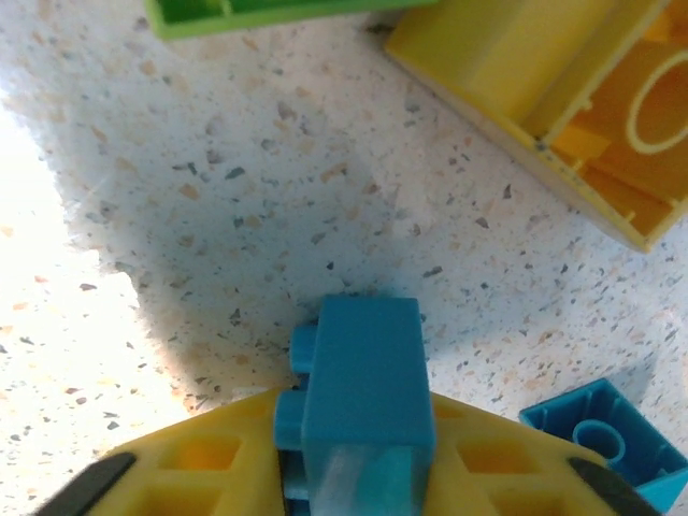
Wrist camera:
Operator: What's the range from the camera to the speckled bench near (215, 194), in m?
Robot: Depth: 0.067 m.
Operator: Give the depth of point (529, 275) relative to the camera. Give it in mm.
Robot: It's roughly 98 mm from the lens.
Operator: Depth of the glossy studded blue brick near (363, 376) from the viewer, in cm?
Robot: Maybe 6.4 cm.
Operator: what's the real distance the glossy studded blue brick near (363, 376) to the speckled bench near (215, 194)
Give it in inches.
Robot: My estimate is 1.5 in.
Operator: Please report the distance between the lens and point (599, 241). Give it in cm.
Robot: About 9.8 cm from the camera.
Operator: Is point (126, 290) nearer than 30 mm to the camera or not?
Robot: Nope
